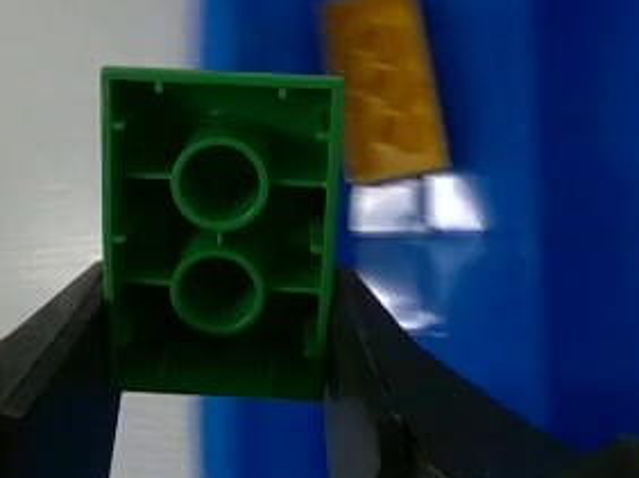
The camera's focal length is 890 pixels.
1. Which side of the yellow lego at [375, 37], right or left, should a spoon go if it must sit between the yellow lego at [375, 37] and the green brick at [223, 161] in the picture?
Left.
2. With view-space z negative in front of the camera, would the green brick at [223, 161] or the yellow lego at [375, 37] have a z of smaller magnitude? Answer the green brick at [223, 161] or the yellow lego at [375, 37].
The green brick.
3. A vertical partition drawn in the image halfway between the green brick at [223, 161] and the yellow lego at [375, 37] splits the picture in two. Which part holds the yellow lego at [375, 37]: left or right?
Right.
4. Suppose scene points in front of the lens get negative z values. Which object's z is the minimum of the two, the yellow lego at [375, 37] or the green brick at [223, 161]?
The yellow lego.
